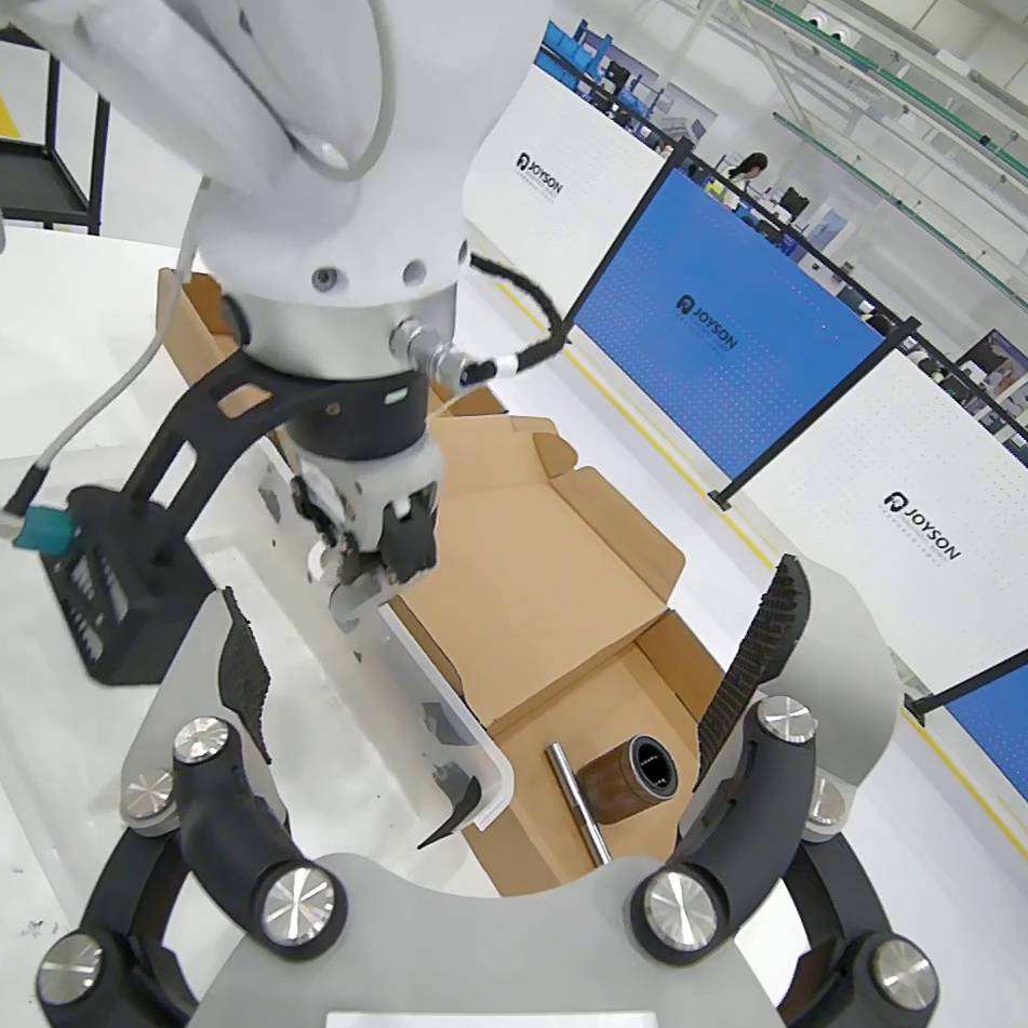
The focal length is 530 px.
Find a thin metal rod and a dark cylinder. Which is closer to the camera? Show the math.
Thin metal rod: pixel (557, 757), depth ≈ 43.1 cm
Dark cylinder: pixel (638, 776), depth ≈ 38.2 cm
Depths: 38.2 < 43.1
Closer: dark cylinder
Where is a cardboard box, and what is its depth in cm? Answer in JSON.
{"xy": [542, 614], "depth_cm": 45.7}
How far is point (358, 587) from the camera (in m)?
0.242
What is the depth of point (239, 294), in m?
0.148
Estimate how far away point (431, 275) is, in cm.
14.6
